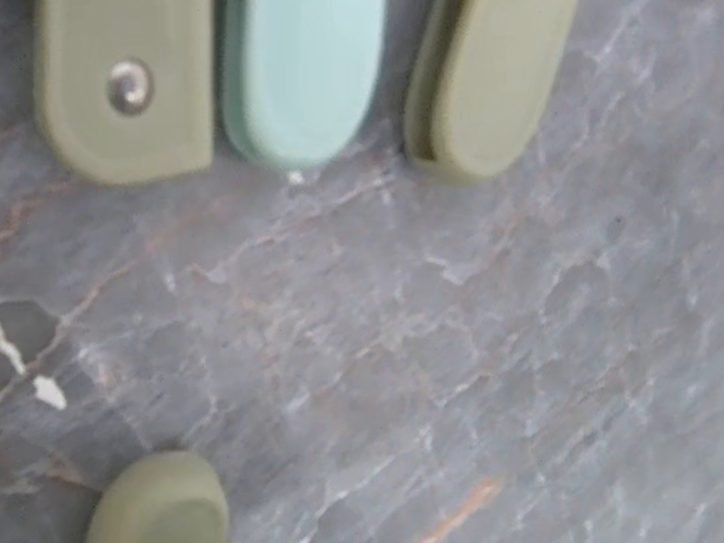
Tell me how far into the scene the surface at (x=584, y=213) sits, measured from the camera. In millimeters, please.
I'd estimate 149 mm.
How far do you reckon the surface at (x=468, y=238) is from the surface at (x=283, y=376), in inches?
Approximately 1.7 in.
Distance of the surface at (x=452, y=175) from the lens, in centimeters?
Roughly 11.2 cm.
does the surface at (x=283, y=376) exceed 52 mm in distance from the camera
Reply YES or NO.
YES
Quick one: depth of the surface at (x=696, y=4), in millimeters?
Looks like 153 mm.
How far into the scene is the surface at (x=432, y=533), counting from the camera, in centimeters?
Approximately 14.8 cm.
